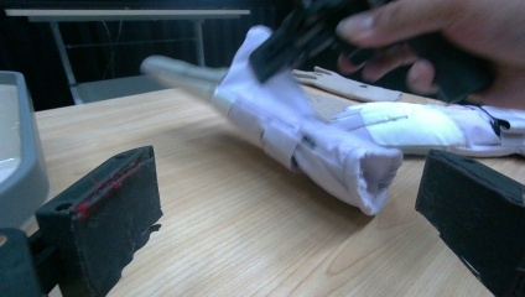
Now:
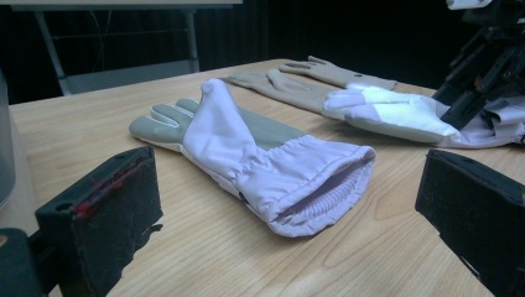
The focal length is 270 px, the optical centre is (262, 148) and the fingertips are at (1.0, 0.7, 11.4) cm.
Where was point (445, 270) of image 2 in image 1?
[445, 278]
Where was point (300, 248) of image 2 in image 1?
[306, 254]
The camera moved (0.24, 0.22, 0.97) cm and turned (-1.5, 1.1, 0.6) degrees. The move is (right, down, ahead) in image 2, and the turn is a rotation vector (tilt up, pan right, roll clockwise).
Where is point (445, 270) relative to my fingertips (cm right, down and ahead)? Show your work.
Match in image 1: (445, 278)
Lens distortion: small
With the camera's turn undone = (445, 278) rotated by (1.5, -1.1, -0.6) degrees = (437, 266)
Parallax in x = 437 - 445 = -8 px, too small to triangulate
Depth: about 15.1 cm
Right of the camera = (x - centre x) * depth / focal length = (445 - 262) * 15.1 / 270 = 10.2 cm
Down from the camera = (y - centre y) * depth / focal length = (270 - 148) * 15.1 / 270 = 6.8 cm
Offset = (right, down, depth) - fingertips = (10.2, 6.8, 15.1) - (1.0, 0.7, 11.4) = (9.2, 6.1, 3.7) cm
Would closing now pinch that exact spot? no
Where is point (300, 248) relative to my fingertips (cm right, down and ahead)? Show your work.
Match in image 1: (306, 254)
Lens distortion: small
With the camera's turn undone = (306, 254) rotated by (1.5, -1.1, -0.6) degrees = (301, 245)
Parallax in y = 245 - 248 = -3 px, too small to triangulate
Depth: about 16.6 cm
Right of the camera = (x - centre x) * depth / focal length = (300 - 262) * 16.6 / 270 = 2.3 cm
Down from the camera = (y - centre y) * depth / focal length = (248 - 148) * 16.6 / 270 = 6.1 cm
Offset = (right, down, depth) - fingertips = (2.3, 6.1, 16.6) - (1.0, 0.7, 11.4) = (1.3, 5.4, 5.2) cm
Would closing now pinch that exact spot? no
